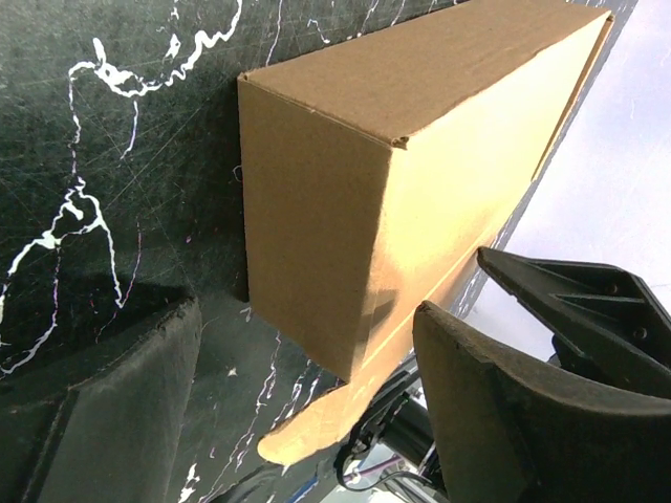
Can you tell how far the spot at (3,266) is from the camera?
Answer:
9.1 centimetres
What's the depth of the spot at (31,100) in this frame?
Answer:
8.1 centimetres
Which of the spot at (476,355) and the spot at (266,310) is at the greater distance from the camera?
Answer:
the spot at (266,310)
Camera-to-spot at (406,151) range?
Answer:
9.8 centimetres
how far away is the spot at (217,396) from the camera in this shot
Answer:
19.3 centimetres
At what distance from the camera does the spot at (517,173) appear?
Answer:
22.2 centimetres
